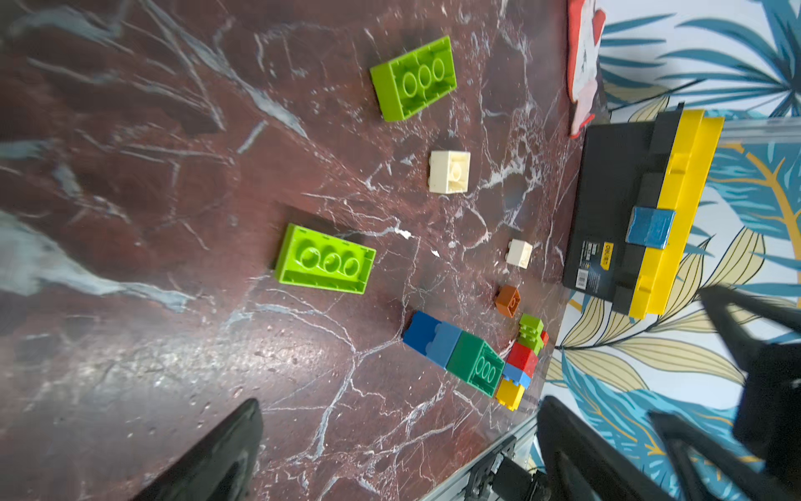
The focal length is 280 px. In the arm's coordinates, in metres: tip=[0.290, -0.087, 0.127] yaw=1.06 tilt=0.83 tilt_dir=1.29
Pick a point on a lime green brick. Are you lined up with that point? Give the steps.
Lime green brick: at (321, 261)
Where the gripper would land if it went straight down: (264, 300)
Gap right in the picture: about 0.033 m
Gap up in the picture: about 0.017 m
Picture right, in the arm's axes = (cos(yaw), sin(yaw)) = (cos(1.06), sin(1.06)) = (0.489, 0.872)
Picture up, in the arm's axes = (-sin(yaw), cos(yaw)) = (-0.872, 0.489)
Move = gap right * picture right + gap up * picture up = 0.033 * (0.489, 0.872) + 0.017 * (-0.872, 0.489) = (0.001, 0.037) m
New position = tip + move = (0.290, -0.087) + (0.001, 0.037) = (0.291, -0.050) m
Length of the move = sqrt(0.001^2 + 0.037^2) = 0.037 m
Lined up (within 0.02 m)? 0.037 >= 0.02, so no
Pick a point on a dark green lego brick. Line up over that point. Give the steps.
Dark green lego brick: at (474, 364)
Where the gripper would land if it went straight down: (264, 300)
Gap right in the picture: about 0.108 m
Gap up in the picture: about -0.060 m
Picture right, in the arm's axes = (cos(yaw), sin(yaw)) = (cos(1.06), sin(1.06)) = (0.489, 0.872)
Picture up, in the arm's axes = (-sin(yaw), cos(yaw)) = (-0.872, 0.489)
Move = gap right * picture right + gap up * picture up = 0.108 * (0.489, 0.872) + (-0.060) * (-0.872, 0.489) = (0.105, 0.065) m
New position = tip + move = (0.290, -0.087) + (0.105, 0.065) = (0.395, -0.022) m
Length of the move = sqrt(0.105^2 + 0.065^2) = 0.123 m
Lined up before moving (within 0.02 m)? 0.123 >= 0.02, so no
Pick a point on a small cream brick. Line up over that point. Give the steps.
Small cream brick: at (449, 164)
Where the gripper would land if it went straight down: (264, 300)
Gap right in the picture: about 0.147 m
Gap up in the picture: about 0.071 m
Picture right, in the arm's axes = (cos(yaw), sin(yaw)) = (cos(1.06), sin(1.06)) = (0.489, 0.872)
Picture up, in the arm's axes = (-sin(yaw), cos(yaw)) = (-0.872, 0.489)
Move = gap right * picture right + gap up * picture up = 0.147 * (0.489, 0.872) + 0.071 * (-0.872, 0.489) = (0.010, 0.163) m
New position = tip + move = (0.290, -0.087) + (0.010, 0.163) = (0.300, 0.076) m
Length of the move = sqrt(0.010^2 + 0.163^2) = 0.163 m
Lined up before moving (within 0.02 m)? 0.163 >= 0.02, so no
